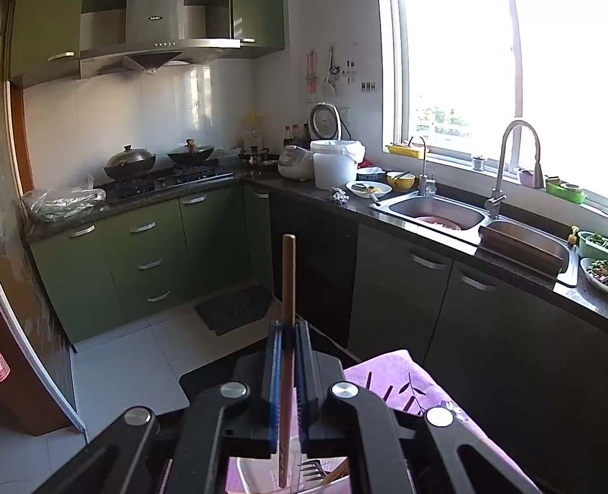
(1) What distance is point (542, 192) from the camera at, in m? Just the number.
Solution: 0.98
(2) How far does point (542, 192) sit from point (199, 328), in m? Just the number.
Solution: 1.92
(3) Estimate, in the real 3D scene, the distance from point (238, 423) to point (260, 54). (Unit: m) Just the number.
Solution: 2.35
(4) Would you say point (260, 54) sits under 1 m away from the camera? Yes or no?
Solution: No.
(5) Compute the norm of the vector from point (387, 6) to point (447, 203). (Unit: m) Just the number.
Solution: 1.16
